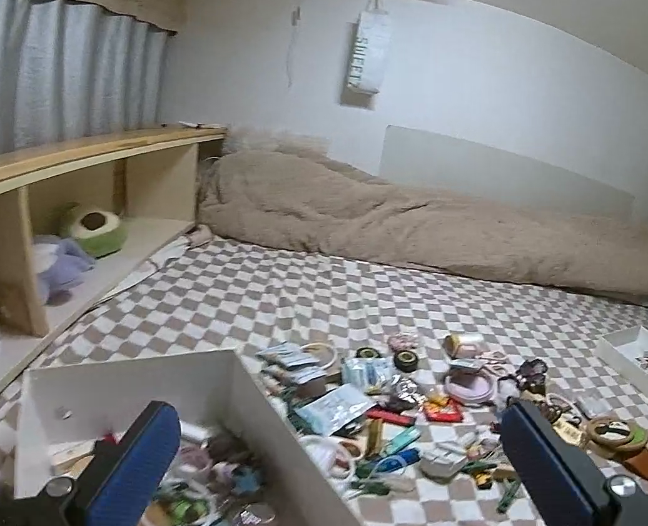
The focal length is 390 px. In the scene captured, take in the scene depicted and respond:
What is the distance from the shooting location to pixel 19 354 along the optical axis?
1.470ft

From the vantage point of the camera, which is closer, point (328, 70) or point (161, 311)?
point (161, 311)

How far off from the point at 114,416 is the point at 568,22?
5.823ft

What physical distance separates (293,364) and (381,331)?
252mm

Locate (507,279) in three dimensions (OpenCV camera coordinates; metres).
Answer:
(0.585, 0.046, 1.132)

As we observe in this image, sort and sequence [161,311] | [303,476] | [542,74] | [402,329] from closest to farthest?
[303,476], [161,311], [402,329], [542,74]

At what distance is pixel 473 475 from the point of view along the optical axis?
0.437 metres

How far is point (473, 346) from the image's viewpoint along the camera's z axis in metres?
0.701

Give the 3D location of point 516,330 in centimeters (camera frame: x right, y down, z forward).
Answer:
(47.3, 15.9, 85.1)

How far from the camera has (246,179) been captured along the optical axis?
1.138 m

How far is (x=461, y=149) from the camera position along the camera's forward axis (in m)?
1.338

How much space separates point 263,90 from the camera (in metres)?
1.320

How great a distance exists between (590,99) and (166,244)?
64.83 inches

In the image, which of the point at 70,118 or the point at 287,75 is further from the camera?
the point at 287,75

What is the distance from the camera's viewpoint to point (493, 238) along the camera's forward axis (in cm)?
114.4

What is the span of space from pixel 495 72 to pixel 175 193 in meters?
1.208

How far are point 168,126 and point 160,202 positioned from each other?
0.327 m

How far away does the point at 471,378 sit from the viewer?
2.082 ft

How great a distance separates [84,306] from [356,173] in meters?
0.947

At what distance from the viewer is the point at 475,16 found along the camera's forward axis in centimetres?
114.8

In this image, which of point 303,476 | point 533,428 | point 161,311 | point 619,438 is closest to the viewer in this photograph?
point 533,428

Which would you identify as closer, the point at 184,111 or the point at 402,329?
the point at 402,329

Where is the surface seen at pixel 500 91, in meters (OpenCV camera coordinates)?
(0.654, -0.665, 1.246)
